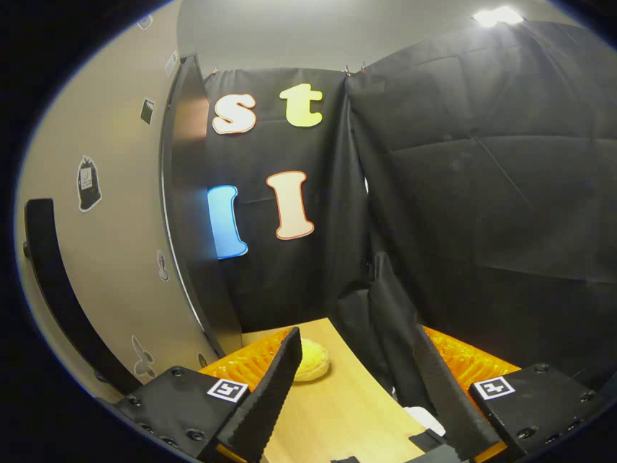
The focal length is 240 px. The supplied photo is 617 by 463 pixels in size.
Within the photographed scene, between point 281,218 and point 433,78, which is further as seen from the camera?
point 281,218

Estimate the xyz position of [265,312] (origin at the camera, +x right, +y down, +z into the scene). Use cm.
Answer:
(-20.7, 40.6, 97.0)

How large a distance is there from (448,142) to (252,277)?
0.921 metres

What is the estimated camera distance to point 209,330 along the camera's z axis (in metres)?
0.369

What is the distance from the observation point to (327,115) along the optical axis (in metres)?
0.969

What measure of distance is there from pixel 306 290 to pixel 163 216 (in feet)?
2.683

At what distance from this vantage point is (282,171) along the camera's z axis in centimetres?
94.7

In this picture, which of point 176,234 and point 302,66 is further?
point 302,66

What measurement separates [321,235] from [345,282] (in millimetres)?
266

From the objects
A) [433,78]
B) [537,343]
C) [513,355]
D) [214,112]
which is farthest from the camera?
[214,112]

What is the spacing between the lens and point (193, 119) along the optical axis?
0.429 meters

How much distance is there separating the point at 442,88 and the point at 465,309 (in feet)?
2.699

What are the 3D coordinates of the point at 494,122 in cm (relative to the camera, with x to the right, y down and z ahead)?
(47.8, -34.8, 40.6)

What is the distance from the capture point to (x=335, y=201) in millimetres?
1005

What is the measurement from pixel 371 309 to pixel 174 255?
86.4 cm

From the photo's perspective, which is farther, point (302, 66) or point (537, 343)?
point (302, 66)

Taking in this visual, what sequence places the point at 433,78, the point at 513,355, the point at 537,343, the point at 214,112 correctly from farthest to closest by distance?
the point at 214,112 → the point at 433,78 → the point at 513,355 → the point at 537,343

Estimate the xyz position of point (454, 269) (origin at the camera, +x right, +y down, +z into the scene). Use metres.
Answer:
(0.438, 0.134, 0.591)

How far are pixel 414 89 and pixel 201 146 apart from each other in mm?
729

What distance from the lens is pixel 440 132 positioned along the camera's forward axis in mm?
569

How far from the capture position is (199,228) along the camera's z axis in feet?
1.611

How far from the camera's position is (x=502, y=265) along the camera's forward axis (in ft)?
1.470

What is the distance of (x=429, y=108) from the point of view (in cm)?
58.1
